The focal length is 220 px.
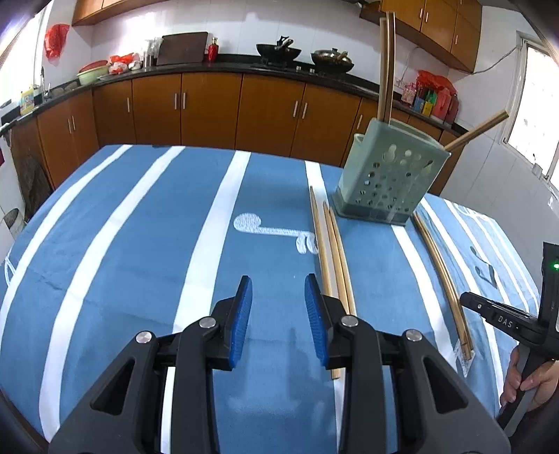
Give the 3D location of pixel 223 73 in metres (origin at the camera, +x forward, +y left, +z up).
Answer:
(0.988, 0.320, 0.887)

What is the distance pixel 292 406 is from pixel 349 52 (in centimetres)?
206.1

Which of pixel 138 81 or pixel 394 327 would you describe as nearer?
pixel 394 327

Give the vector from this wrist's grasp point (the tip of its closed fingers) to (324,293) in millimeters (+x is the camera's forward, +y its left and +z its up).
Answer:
(65, -44, -29)

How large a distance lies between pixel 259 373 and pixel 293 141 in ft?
4.519

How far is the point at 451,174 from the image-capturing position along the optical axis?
149.6 centimetres

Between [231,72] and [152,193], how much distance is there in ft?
3.678

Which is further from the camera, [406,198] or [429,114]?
[429,114]

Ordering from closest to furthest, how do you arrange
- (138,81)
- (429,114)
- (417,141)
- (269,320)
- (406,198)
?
(269,320)
(417,141)
(406,198)
(138,81)
(429,114)

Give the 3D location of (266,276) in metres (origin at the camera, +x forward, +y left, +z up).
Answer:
(0.200, 0.011, -0.047)

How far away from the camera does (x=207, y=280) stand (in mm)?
184

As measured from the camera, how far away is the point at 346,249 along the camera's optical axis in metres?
0.246

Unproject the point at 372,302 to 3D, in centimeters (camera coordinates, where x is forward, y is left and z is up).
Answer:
(19.5, -9.5, -7.7)

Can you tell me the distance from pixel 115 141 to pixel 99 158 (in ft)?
4.278

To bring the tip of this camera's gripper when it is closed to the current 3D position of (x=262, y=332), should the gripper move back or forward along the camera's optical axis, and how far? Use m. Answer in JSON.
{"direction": "forward", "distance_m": 0.028}

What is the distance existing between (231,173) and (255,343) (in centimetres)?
25.0

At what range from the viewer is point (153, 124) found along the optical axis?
1142 millimetres

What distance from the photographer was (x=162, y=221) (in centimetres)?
22.5

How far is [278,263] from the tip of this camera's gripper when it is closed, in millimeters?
85

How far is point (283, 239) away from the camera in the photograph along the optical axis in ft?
0.789

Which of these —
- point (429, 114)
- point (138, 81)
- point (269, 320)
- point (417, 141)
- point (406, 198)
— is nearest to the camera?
point (269, 320)

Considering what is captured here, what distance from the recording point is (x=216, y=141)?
1.292 m

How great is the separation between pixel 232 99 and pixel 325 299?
1.321 meters

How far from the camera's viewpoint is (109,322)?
127mm

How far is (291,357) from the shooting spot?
0.146 m

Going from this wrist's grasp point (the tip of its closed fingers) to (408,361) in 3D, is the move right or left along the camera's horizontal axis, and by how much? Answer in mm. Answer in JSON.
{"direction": "right", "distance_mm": 44}

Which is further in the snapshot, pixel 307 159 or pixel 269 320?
pixel 307 159
